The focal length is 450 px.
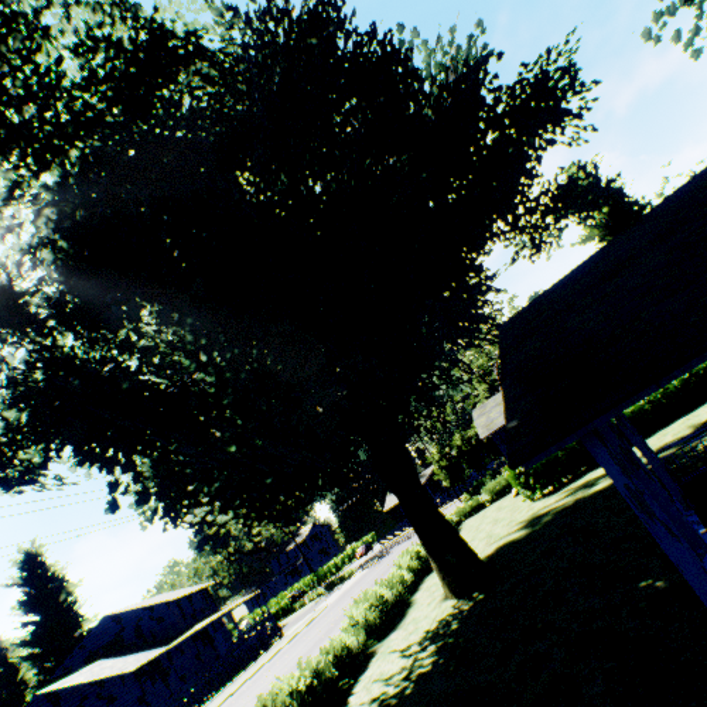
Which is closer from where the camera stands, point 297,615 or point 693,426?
point 693,426

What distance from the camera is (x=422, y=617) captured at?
16175 mm

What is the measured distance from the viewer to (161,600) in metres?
43.6

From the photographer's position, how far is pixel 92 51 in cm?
1235

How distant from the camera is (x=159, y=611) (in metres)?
42.8

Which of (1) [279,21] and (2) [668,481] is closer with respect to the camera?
(2) [668,481]

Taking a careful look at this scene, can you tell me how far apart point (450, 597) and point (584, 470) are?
40.3 ft

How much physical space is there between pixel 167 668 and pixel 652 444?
4102 cm

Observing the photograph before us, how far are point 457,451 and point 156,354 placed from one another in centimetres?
4355

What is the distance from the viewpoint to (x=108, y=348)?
12766mm

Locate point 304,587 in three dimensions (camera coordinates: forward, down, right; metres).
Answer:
(71.64, 38.14, -7.69)

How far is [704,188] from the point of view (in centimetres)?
700

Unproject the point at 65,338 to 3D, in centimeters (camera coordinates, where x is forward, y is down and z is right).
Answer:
(1339, -35, -806)

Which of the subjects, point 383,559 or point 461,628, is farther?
point 383,559

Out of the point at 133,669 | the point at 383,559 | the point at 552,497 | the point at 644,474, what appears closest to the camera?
the point at 644,474

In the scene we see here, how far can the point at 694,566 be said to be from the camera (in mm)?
3844

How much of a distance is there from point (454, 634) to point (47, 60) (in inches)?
739

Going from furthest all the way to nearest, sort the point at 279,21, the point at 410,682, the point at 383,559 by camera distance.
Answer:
the point at 383,559 > the point at 279,21 > the point at 410,682

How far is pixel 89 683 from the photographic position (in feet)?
106

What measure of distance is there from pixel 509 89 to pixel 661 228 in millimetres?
14827

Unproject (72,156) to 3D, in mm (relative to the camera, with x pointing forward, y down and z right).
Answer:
(10103, -4046, -5788)

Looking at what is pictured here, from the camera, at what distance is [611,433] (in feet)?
20.9

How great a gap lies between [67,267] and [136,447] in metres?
4.13
